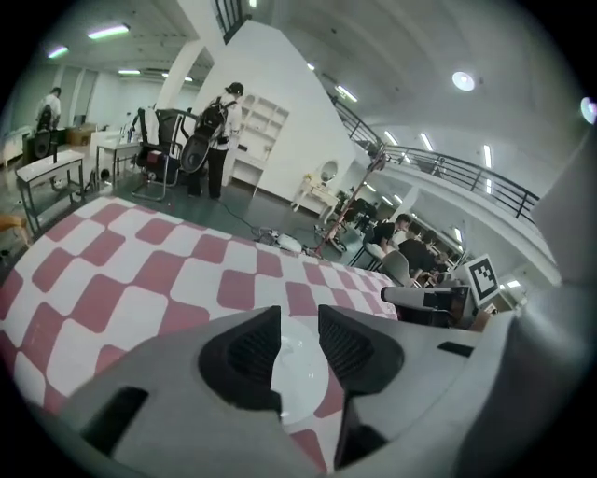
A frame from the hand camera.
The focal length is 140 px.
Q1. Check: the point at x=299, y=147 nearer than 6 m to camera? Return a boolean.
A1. true

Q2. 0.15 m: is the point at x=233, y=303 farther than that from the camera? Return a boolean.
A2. true

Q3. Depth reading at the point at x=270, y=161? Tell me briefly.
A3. The point at x=270, y=161 sits 2.95 m from the camera.

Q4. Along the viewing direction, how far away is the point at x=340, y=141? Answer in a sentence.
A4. The camera sees the point at x=340, y=141 at a depth of 3.10 m.

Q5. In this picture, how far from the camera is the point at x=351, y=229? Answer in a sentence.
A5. The picture puts the point at x=351, y=229 at a depth of 4.80 m.

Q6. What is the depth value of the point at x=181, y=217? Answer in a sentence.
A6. The point at x=181, y=217 lies at roughly 1.30 m from the camera.

